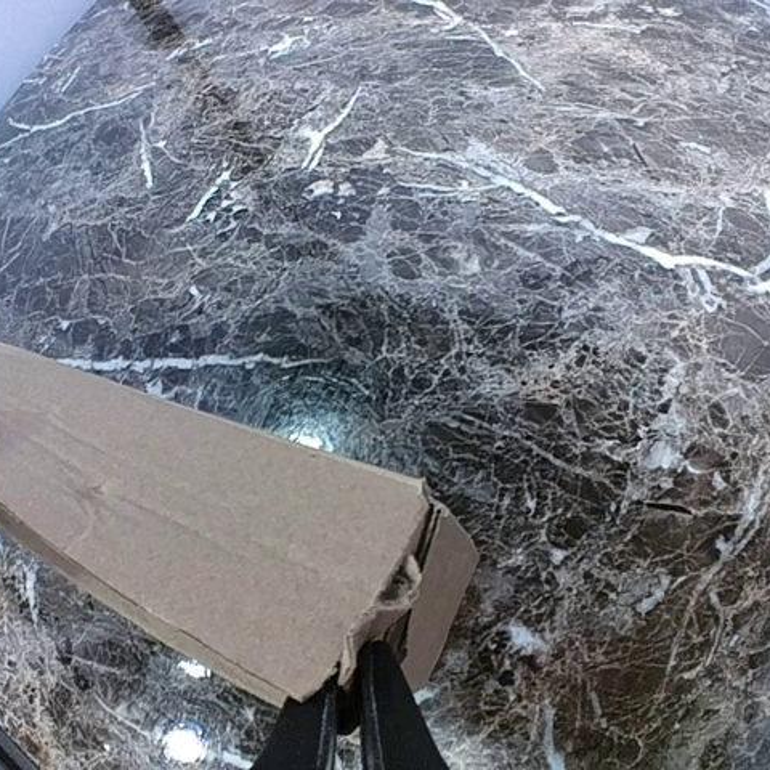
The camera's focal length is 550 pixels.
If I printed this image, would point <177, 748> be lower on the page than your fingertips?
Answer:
yes
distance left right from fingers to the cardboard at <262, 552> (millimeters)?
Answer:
left 18mm
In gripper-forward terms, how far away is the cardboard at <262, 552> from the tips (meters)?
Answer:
roughly 0.021m
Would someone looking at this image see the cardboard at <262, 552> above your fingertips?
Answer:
yes
